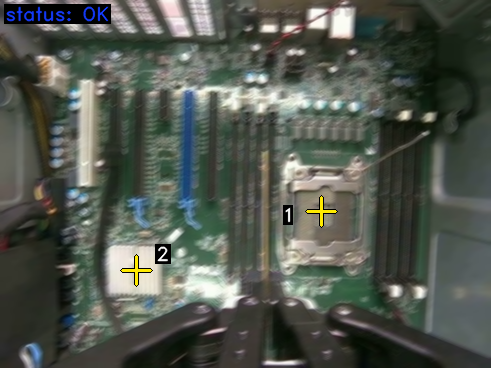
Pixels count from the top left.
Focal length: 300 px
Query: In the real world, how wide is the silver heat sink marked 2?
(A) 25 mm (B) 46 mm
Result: B
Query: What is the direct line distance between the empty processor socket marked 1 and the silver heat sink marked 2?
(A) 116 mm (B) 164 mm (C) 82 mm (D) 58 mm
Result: B
